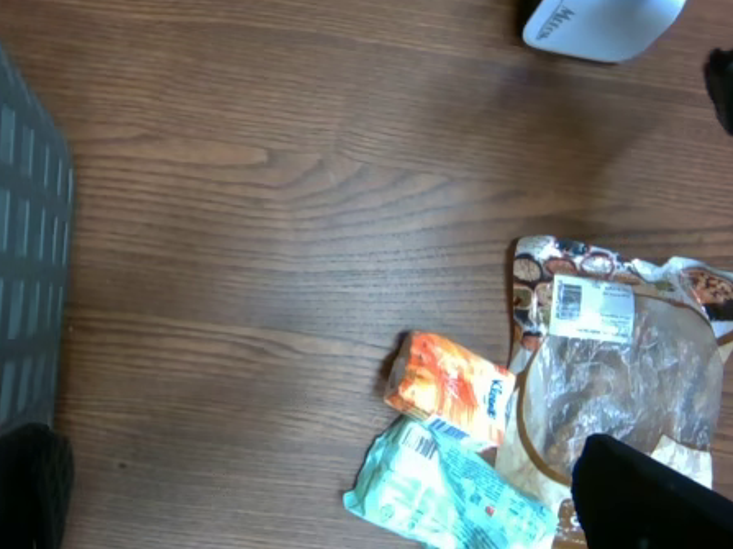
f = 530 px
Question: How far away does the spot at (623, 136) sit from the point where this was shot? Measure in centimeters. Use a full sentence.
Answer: Along the camera's viewing axis, the spot at (623, 136) is 40.9 cm out.

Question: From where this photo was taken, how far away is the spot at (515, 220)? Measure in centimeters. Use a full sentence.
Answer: From the viewpoint of this photo, the spot at (515, 220) is 39.0 cm away.

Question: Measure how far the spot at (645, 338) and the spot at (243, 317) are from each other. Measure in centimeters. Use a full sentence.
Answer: In the real scene, the spot at (645, 338) and the spot at (243, 317) are separated by 25.8 cm, point to point.

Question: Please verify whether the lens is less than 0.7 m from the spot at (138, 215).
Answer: yes

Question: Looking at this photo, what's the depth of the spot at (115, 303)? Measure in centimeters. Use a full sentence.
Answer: The z-distance from the camera to the spot at (115, 303) is 33.7 cm.

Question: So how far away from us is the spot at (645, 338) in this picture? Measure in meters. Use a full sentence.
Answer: Seen from the camera, the spot at (645, 338) lies at a depth of 0.352 m.

